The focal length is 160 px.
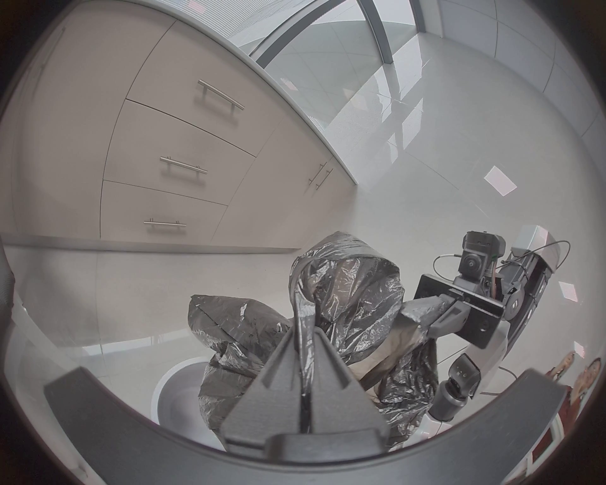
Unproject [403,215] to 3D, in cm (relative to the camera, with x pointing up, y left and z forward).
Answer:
(18.0, -64.7, 93.6)

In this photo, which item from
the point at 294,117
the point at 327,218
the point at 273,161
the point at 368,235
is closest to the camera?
the point at 294,117

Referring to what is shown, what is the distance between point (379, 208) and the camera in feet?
3.37

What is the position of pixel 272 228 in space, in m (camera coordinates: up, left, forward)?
(0.086, 0.171, 0.927)

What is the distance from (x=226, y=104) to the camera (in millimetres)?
350

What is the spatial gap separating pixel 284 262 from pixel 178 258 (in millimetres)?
756

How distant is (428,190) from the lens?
846 mm

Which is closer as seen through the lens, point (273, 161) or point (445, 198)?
point (273, 161)

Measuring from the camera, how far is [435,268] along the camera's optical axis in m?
0.81

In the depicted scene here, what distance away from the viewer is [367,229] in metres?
1.07

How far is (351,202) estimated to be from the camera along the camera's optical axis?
113.5 centimetres

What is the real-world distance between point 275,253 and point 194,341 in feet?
2.89

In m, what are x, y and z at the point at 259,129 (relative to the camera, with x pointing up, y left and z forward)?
(0.380, 0.145, 0.470)

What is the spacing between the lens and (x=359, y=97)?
1.10 m

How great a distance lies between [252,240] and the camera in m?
0.89

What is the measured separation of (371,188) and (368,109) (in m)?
0.72

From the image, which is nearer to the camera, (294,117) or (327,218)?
(294,117)

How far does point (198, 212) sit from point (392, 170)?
1.16m

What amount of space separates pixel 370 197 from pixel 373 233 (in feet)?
0.82

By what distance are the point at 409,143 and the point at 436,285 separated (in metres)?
1.21

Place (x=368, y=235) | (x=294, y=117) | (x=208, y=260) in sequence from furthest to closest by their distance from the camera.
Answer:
(x=368, y=235) > (x=208, y=260) > (x=294, y=117)

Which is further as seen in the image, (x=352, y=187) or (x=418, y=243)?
(x=352, y=187)

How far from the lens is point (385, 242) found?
99.9 centimetres
